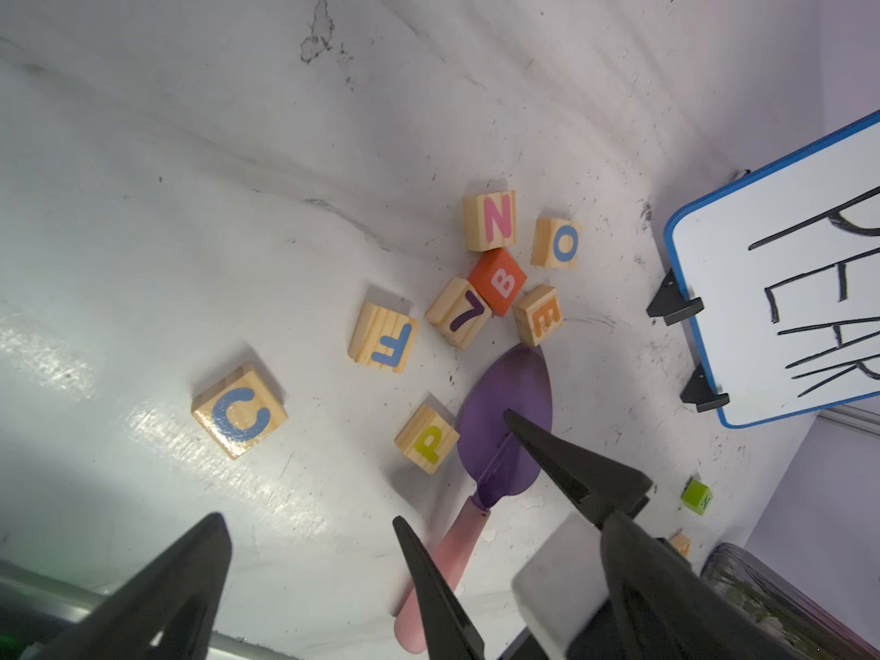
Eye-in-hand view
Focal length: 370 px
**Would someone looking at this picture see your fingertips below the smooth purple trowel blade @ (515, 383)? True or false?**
True.

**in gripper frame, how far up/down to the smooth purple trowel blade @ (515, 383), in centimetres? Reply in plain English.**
The gripper's vertical error to the smooth purple trowel blade @ (515, 383), expressed in its own frame, is 6.1 cm down.

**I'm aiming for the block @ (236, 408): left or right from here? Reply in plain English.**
To reach the block @ (236, 408), the hand has to go left.

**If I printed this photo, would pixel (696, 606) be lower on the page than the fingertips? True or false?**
True.

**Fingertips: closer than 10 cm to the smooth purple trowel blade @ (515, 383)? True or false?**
false

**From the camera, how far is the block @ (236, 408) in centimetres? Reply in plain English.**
The camera depth at the block @ (236, 408) is 16.7 cm.

